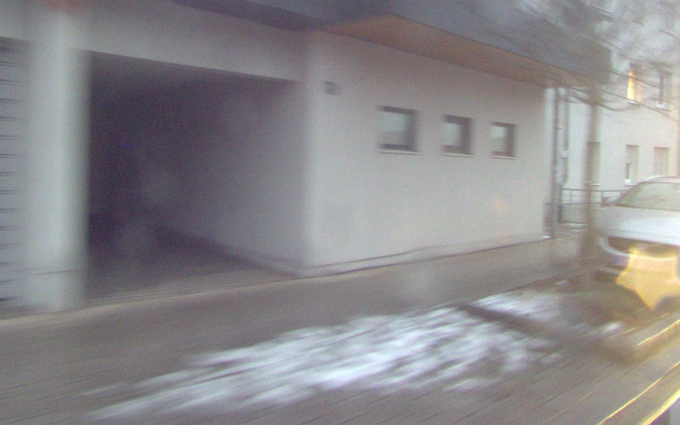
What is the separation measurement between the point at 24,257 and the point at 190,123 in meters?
5.09

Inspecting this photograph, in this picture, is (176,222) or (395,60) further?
(176,222)

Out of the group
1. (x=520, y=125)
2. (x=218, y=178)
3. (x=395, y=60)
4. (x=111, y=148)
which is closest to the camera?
(x=395, y=60)

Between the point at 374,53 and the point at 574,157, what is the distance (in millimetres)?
12424

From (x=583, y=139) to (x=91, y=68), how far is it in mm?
15504

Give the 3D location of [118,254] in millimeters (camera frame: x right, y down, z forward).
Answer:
(-3199, 600, 8011)

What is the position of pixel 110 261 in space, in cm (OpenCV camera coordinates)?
(-314, 66, 760)

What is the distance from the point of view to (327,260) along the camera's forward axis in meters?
7.58

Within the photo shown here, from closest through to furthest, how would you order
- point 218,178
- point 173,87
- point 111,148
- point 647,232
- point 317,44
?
point 317,44 → point 647,232 → point 218,178 → point 173,87 → point 111,148

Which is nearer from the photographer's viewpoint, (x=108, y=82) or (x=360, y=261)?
(x=360, y=261)

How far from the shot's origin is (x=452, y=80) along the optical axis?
9649 millimetres

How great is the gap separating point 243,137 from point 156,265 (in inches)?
88.2

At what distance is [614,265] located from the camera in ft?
25.9

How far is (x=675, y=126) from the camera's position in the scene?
23202 millimetres

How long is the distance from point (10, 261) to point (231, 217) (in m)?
3.86

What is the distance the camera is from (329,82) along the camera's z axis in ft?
24.2

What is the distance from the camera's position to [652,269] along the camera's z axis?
769 centimetres

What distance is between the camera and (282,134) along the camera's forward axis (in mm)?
7717

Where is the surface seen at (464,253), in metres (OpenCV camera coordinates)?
(2.02, 0.64, 9.97)

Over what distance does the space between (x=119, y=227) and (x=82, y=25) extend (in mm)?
6081

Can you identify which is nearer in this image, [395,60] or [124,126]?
[395,60]

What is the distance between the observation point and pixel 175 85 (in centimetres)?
986

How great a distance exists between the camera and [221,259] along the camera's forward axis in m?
8.05
